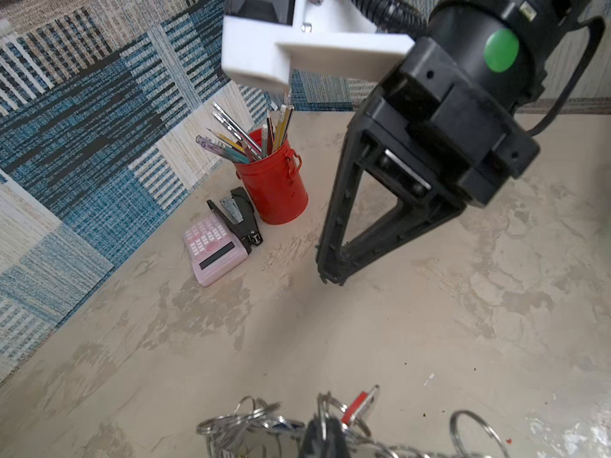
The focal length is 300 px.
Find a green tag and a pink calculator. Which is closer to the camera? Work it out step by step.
Green tag: at (502, 43), depth ≈ 12.8 cm
Pink calculator: at (215, 249), depth ≈ 49.0 cm
Depths: 12.8 < 49.0
Answer: green tag
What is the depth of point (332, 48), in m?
0.131
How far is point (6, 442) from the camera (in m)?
0.396
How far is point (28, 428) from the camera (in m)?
0.399
